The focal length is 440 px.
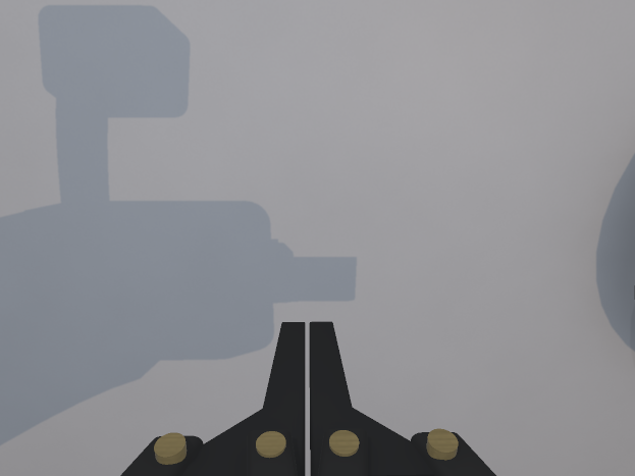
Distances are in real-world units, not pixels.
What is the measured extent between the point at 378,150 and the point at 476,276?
0.063 m

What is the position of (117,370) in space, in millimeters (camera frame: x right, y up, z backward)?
(-81, -54, -182)

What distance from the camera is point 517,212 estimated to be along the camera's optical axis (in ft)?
0.527

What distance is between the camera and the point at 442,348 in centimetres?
18.3

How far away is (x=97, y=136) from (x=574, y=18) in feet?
0.509

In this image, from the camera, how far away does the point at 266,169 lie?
5.97 inches

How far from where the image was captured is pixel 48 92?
0.140 metres

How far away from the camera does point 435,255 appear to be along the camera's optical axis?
0.166 metres

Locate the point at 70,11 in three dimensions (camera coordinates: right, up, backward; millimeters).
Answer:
(-73, 67, -132)

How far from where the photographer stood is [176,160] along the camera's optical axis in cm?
15.0

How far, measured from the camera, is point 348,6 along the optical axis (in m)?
0.133

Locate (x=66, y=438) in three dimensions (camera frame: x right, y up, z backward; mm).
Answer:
(-110, -88, -195)

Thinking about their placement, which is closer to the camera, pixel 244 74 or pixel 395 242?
pixel 244 74

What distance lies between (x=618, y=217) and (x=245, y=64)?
14.3cm

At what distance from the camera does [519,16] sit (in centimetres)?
13.6

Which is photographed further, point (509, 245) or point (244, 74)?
point (509, 245)

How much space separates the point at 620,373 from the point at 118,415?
0.216m

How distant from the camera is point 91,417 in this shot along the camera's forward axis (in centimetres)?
19.1

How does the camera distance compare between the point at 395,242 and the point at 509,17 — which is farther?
the point at 395,242

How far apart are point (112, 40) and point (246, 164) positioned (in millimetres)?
54

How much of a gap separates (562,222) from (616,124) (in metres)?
0.037
